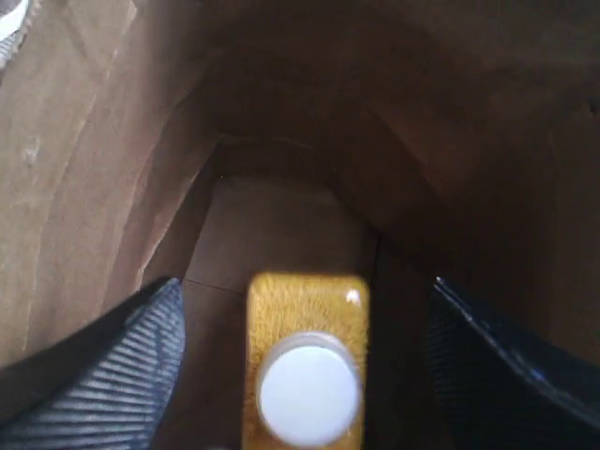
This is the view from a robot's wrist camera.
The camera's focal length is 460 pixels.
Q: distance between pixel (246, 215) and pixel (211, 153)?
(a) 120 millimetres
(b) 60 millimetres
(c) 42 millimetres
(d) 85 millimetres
b
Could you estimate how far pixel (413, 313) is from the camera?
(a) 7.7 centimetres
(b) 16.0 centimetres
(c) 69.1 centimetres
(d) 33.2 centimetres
d
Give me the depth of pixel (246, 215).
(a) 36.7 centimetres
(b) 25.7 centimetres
a
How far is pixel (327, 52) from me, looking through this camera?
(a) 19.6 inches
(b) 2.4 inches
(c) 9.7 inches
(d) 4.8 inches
c
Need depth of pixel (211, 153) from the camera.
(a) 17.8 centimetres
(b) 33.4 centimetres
b
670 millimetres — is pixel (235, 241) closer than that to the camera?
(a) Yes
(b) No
a
